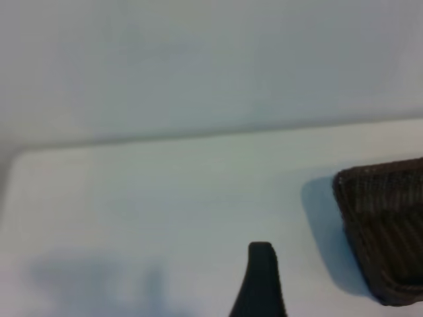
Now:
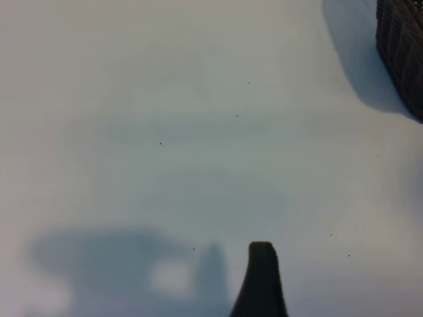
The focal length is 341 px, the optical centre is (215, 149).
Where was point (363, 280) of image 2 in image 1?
out of view
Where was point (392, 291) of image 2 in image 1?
out of view
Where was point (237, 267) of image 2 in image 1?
out of view
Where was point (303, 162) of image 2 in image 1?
out of view
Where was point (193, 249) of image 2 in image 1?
out of view
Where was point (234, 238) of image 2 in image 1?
out of view
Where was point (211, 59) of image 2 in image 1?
[210, 241]
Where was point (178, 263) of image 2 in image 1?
out of view
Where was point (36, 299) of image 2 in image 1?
out of view
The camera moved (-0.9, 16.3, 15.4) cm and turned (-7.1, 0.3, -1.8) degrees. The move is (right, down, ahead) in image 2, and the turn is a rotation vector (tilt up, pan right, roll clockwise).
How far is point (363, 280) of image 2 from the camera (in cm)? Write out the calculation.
In image 1: out of view, so can't triangulate
Depth by eye: about 25.2 cm
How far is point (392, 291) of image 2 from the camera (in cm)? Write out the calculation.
In image 1: out of view, so can't triangulate
Depth by eye: about 24.9 cm
